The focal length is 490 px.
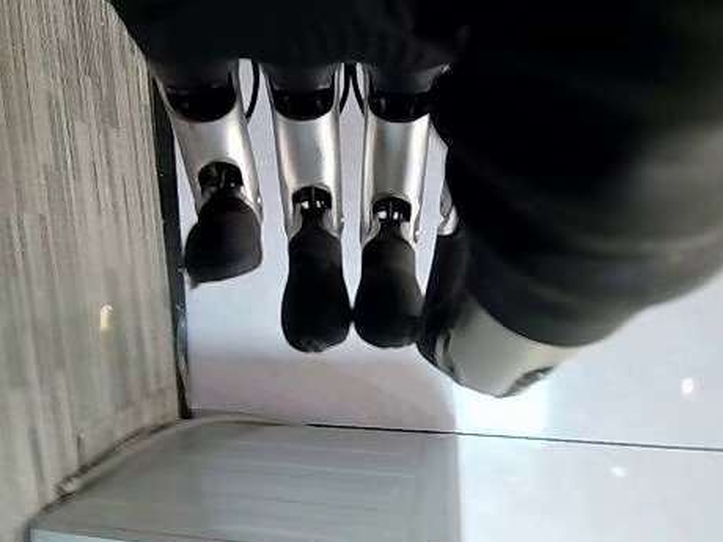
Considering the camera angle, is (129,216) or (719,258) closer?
(719,258)

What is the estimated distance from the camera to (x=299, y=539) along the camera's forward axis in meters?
0.794

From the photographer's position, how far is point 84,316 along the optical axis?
989mm

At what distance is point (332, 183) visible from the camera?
0.474ft

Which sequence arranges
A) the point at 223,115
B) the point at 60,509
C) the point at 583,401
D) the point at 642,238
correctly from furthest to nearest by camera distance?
the point at 583,401 → the point at 60,509 → the point at 223,115 → the point at 642,238

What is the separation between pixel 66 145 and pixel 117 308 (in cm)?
35.0

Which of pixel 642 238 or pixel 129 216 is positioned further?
pixel 129 216

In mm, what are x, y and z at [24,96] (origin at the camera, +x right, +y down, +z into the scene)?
(-610, -316, 896)

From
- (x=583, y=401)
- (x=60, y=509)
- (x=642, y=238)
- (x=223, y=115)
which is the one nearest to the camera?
(x=642, y=238)

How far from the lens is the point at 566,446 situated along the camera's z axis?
3.674 feet

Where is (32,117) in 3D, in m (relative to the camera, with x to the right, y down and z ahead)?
(-0.606, -0.284, 0.912)

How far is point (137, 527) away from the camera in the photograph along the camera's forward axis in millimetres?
832

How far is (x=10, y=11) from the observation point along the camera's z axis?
880 mm

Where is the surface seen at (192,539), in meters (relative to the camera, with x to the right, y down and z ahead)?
(-0.276, 0.440, 0.798)

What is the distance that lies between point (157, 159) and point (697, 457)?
4.726 feet

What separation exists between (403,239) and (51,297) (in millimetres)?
987

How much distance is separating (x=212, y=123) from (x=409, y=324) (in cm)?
6.9

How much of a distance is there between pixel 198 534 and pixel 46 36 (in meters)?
0.961

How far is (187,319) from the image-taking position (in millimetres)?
1297

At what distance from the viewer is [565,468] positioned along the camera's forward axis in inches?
44.24

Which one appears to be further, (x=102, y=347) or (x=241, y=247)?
(x=102, y=347)

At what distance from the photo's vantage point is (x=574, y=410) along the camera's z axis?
1109 mm

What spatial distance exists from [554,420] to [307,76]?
46.08 inches
